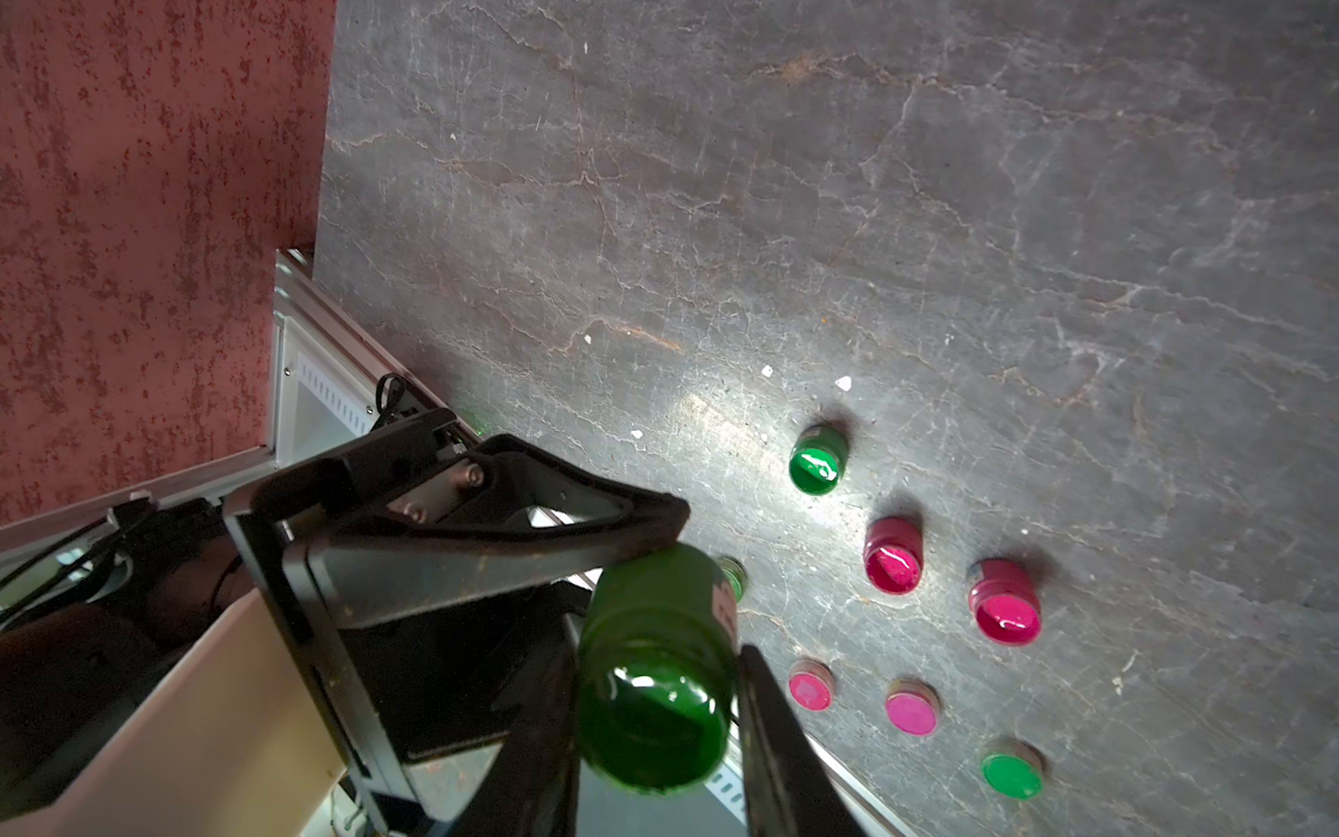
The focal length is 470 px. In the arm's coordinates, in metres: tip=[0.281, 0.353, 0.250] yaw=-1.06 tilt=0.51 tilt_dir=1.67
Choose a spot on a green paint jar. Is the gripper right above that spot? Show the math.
Green paint jar: at (657, 664)
Going straight down, the gripper lands at: (664, 677)
Gap right in the picture ≈ 0.005 m
Gap up in the picture ≈ 0.012 m
Picture right, in the arm's axes = (cos(yaw), sin(yaw)) = (cos(-1.06), sin(-1.06)) = (0.489, -0.872)
Picture up, in the arm's axes = (-sin(yaw), cos(yaw)) = (0.872, 0.489)
Move = gap right × picture right + gap up × picture up = 0.005 × (0.489, -0.872) + 0.012 × (0.872, 0.489) = (0.013, 0.002) m
Goal = tip + move = (0.281, 0.353) + (0.013, 0.002) = (0.294, 0.355) m
Distance to move = √(0.013² + 0.002²) = 0.013 m
Lined up (within 0.02 m)? 0.013 < 0.02, so yes
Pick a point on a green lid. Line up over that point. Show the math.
Green lid: at (1011, 762)
Going straight down, the gripper lands at: (664, 677)
Gap right in the picture ≈ 0.126 m
Gap up in the picture ≈ -0.206 m
Picture right, in the arm's axes = (cos(yaw), sin(yaw)) = (cos(-1.06), sin(-1.06)) = (0.489, -0.872)
Picture up, in the arm's axes = (-sin(yaw), cos(yaw)) = (0.872, 0.489)
Move = gap right × picture right + gap up × picture up = 0.126 × (0.489, -0.872) + (-0.206) × (0.872, 0.489) = (-0.118, -0.211) m
Goal = tip + move = (0.281, 0.353) + (-0.118, -0.211) = (0.163, 0.142) m
Distance to move = √((-0.118)² + (-0.211)²) = 0.242 m
Already lined up (within 0.02 m)? 0.242 ≥ 0.02, so no
